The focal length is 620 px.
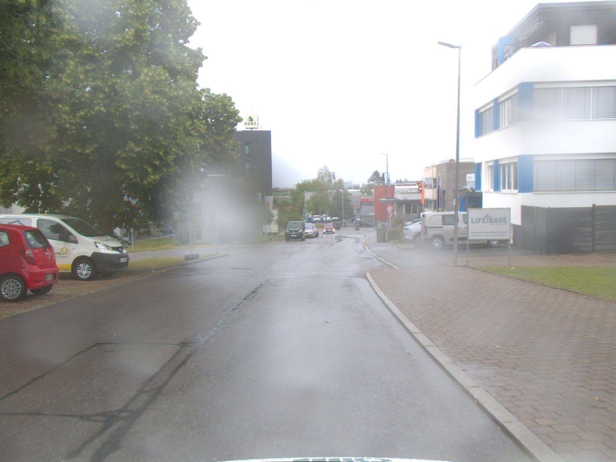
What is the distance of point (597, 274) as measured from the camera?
1800 cm

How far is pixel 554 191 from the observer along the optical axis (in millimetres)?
29224

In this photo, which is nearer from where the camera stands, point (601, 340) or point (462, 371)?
point (462, 371)

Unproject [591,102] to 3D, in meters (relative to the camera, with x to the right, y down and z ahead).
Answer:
(13.26, -5.72, 29.03)

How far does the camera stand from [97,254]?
1747 centimetres

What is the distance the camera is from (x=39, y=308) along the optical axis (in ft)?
37.1

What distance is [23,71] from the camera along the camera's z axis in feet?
32.5

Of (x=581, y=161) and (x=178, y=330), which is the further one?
(x=581, y=161)

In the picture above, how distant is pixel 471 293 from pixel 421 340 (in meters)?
4.84

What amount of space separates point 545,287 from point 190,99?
1034 centimetres

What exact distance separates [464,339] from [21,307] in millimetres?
8264

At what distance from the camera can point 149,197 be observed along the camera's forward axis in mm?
21774

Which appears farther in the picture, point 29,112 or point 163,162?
point 163,162

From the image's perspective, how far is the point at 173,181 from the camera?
19.3m

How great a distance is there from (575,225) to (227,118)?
14.9 m

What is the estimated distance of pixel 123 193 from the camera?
2285 centimetres

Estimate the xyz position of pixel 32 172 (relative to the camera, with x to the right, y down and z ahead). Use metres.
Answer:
(-9.19, -1.85, 20.71)

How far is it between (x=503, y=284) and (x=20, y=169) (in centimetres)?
1399

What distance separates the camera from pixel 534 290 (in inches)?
506

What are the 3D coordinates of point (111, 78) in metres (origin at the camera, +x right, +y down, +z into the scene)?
(-5.47, -4.05, 17.28)

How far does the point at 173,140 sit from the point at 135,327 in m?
9.36

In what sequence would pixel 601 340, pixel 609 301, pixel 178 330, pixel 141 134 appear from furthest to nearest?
pixel 141 134, pixel 609 301, pixel 178 330, pixel 601 340

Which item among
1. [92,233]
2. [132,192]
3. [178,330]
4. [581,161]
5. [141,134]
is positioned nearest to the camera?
[178,330]
